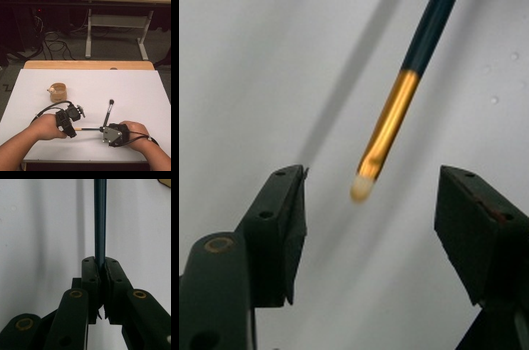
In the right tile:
Q: distance between the gold ferrule @ (389, 124) and the spot at pixel (373, 121)? A rough figure will do.

1cm

Report the depth value at the gold ferrule @ (389, 124). A rough figure will do.

15cm

i need the depth for the spot at pixel (430, 168)
A rough figure will do.

17cm

